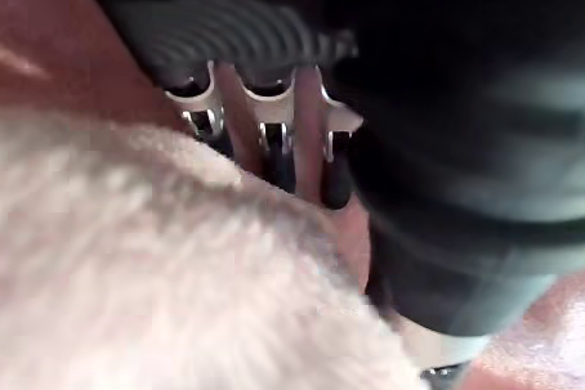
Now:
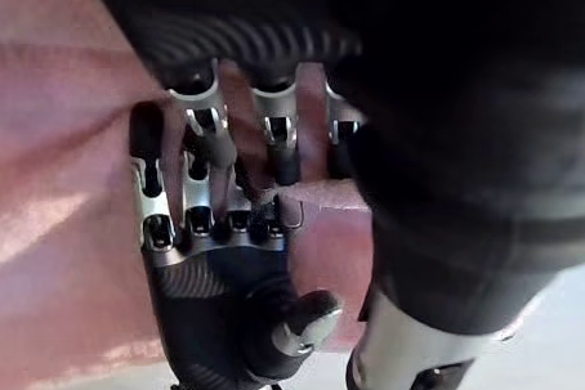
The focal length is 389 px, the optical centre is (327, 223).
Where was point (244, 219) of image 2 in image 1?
moved
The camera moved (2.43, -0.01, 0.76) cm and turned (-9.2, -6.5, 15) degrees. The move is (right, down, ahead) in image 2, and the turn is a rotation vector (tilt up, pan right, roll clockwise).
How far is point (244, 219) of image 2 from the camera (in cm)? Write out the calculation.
Same point in image 1: it moved, so can't triangulate
Estimated depth ≈ 20.8 cm
